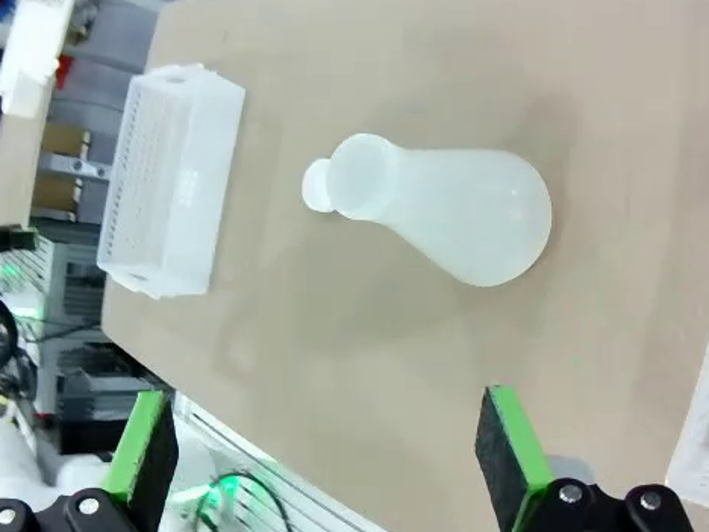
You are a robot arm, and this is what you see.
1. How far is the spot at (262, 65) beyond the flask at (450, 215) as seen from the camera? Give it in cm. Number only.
32.8
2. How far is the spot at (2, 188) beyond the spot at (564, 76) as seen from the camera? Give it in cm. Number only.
131.8
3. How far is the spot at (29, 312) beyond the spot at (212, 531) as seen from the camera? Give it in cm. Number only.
92.3
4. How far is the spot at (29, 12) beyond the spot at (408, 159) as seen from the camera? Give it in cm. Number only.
148.5
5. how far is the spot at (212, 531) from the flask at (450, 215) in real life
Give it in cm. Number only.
73.2
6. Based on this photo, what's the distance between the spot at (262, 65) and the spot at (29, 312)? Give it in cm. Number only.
156.8
